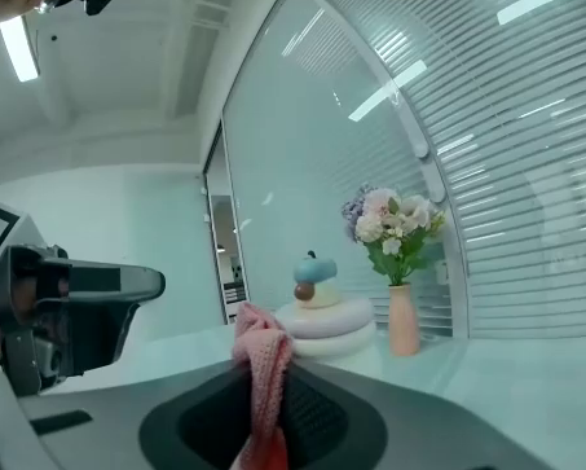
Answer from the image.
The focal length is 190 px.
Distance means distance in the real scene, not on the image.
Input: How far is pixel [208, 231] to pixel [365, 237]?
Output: About 84.0 inches.
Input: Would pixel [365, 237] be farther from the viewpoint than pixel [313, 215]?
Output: No.
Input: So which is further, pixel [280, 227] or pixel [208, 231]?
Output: Pixel [208, 231], it's more distant.
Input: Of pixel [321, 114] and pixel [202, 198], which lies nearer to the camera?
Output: Closer: pixel [321, 114]
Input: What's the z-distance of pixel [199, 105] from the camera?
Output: Somewhere near 91.5 inches.
